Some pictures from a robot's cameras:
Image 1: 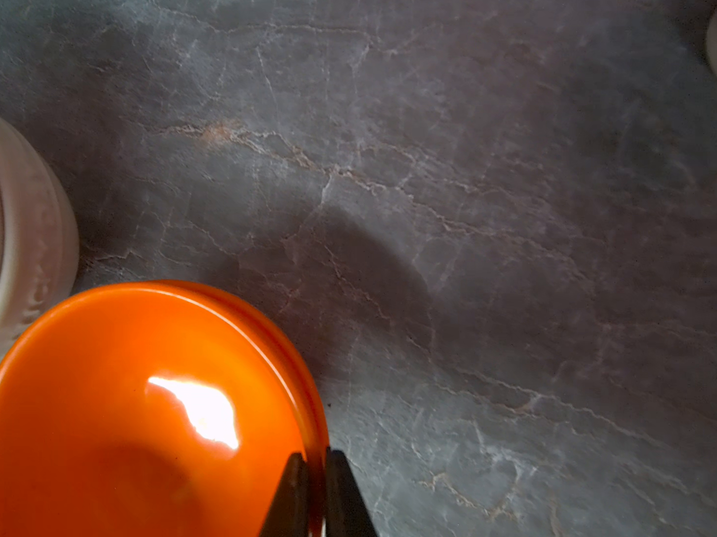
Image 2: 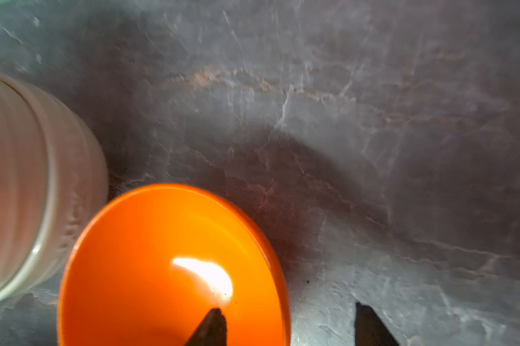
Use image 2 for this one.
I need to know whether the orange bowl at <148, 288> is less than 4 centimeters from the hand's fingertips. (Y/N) N
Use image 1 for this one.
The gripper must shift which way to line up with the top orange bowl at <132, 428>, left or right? To reach the top orange bowl at <132, 428>, the hand has to go left.
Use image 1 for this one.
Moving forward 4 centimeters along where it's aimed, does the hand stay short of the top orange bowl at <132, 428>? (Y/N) N
